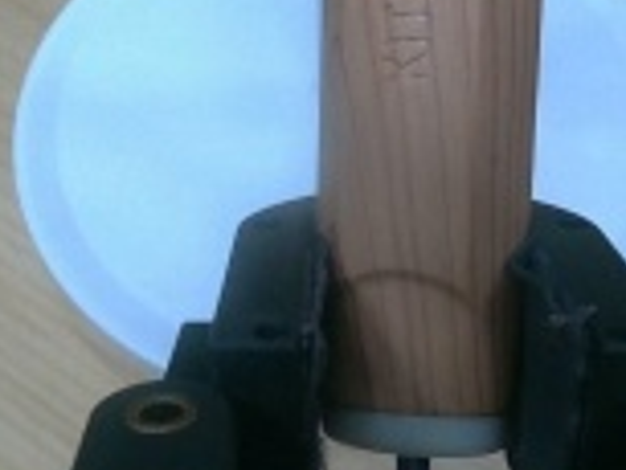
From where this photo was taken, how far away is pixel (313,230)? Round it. approx. 10 cm
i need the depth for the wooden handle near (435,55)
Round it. approx. 9 cm
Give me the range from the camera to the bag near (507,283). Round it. not in this picture
